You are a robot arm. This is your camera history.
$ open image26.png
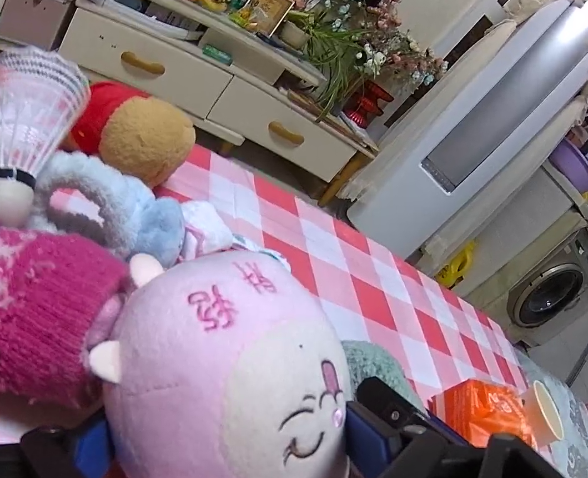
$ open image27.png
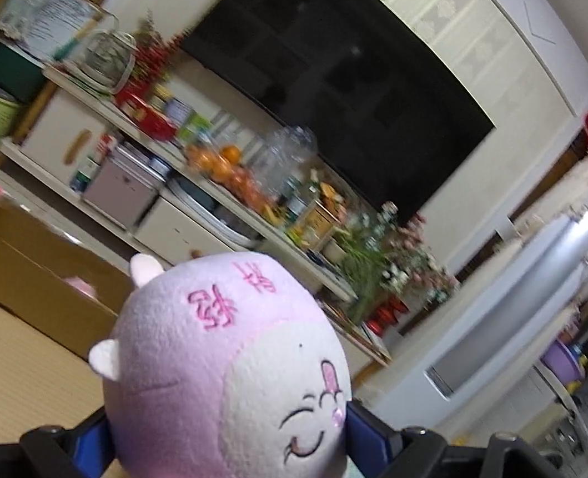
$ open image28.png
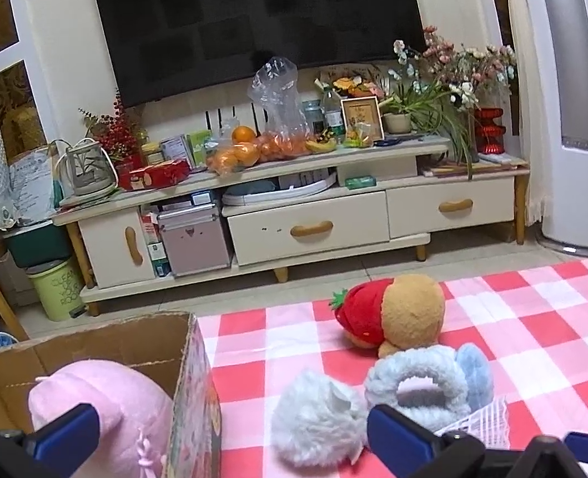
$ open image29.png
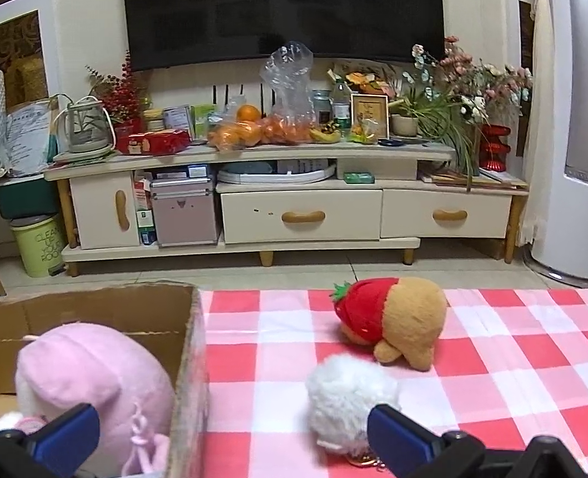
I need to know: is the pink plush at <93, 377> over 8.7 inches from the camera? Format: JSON {"estimate": false}
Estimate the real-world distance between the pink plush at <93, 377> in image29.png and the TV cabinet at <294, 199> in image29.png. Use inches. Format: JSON {"estimate_in": 45.3}
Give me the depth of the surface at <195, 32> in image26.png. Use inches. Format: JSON {"estimate_in": 44.1}
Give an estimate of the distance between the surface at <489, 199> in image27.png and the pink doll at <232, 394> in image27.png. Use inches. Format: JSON {"estimate_in": 75.7}
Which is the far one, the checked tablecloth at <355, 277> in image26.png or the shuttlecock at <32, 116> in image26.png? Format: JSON {"estimate": "checked tablecloth"}
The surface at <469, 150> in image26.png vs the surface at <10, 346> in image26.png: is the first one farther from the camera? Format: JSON {"estimate": true}
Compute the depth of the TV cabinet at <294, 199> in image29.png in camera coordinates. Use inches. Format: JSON {"estimate_in": 50.9}
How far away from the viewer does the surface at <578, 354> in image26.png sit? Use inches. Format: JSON {"estimate_in": 82.0}
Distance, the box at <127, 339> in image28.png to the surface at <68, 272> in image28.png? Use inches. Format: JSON {"estimate_in": 51.0}
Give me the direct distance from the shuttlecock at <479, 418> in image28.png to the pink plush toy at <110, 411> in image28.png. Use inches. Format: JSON {"estimate_in": 8.3}
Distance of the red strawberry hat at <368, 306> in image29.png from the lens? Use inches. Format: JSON {"estimate_in": 13.1}
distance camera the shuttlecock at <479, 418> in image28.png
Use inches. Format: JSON {"estimate_in": 8.5}
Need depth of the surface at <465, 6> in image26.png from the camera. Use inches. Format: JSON {"estimate_in": 53.6}
